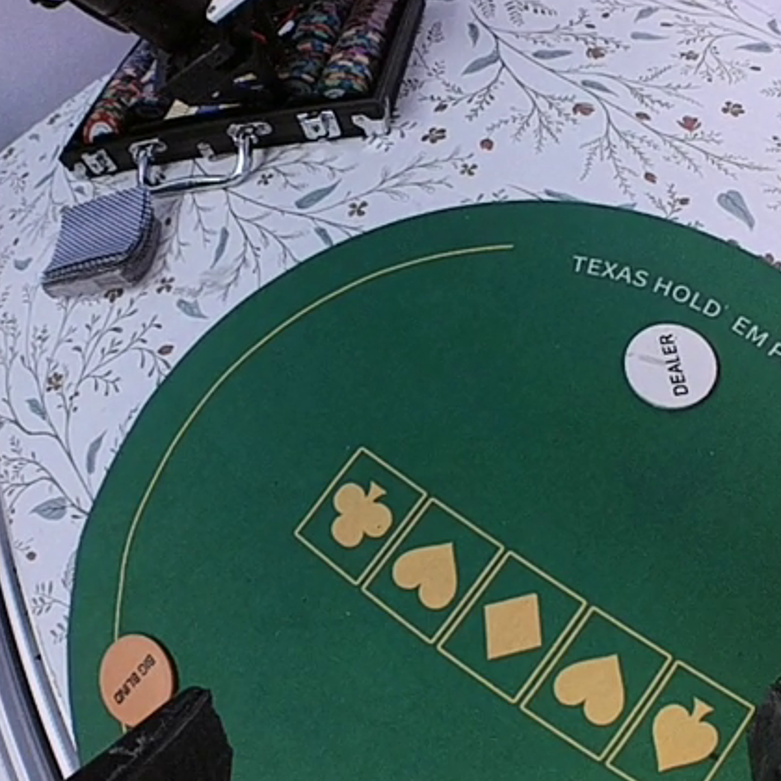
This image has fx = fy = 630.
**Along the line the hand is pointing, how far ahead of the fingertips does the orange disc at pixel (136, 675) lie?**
123 millimetres.

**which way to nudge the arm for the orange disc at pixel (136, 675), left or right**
Left.

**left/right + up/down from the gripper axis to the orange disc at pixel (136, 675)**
176 millimetres left, 153 millimetres down.

